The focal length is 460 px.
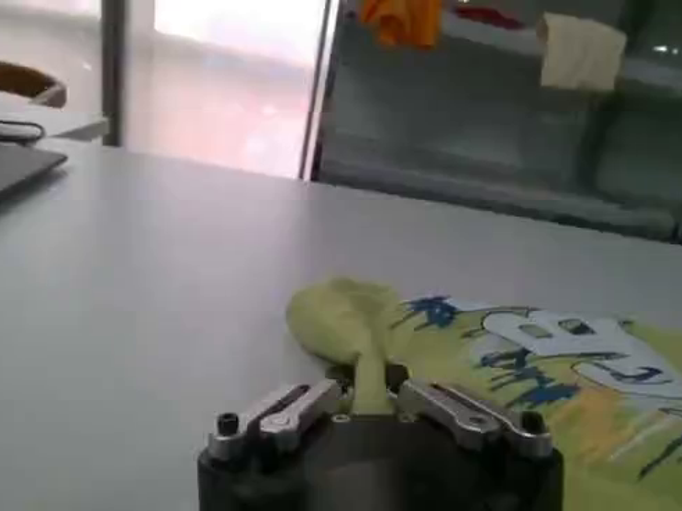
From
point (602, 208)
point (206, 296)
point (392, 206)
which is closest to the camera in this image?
point (206, 296)

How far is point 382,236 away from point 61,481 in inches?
13.54

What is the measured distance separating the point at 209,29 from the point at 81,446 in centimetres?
164.1

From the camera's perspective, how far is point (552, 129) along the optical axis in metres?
1.53

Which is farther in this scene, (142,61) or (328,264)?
(142,61)

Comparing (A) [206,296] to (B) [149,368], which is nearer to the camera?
(B) [149,368]

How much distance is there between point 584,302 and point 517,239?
0.16 meters

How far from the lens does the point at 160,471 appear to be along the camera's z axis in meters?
0.16

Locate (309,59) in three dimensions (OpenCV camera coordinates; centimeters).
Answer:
(-10.8, -66.6, 155.7)

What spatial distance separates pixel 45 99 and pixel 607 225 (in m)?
1.63

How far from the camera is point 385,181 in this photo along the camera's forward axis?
45.05 inches

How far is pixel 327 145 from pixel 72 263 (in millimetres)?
1044

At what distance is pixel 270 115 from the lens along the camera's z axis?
5.344ft

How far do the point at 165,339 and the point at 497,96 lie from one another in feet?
4.87

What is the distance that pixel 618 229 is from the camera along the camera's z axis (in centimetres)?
135.6

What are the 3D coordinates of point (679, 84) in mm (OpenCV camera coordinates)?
(860, -435, 1165)

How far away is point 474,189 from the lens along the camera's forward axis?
1.18 m

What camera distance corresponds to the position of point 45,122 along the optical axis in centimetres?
61.8

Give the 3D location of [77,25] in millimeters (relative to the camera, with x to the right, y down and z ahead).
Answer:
(-886, -772, 1529)

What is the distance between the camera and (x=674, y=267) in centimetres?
56.3

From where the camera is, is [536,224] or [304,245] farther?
[536,224]

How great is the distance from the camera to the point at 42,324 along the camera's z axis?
0.718ft

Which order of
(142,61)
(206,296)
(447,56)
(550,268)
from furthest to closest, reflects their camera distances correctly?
(142,61), (447,56), (550,268), (206,296)
